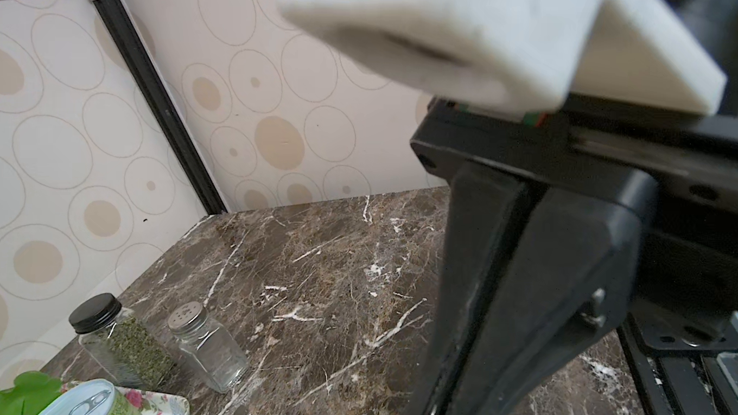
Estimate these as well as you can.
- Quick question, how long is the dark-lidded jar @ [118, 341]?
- Roughly 11.2 centimetres.
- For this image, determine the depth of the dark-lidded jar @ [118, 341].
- Approximately 37.3 centimetres.
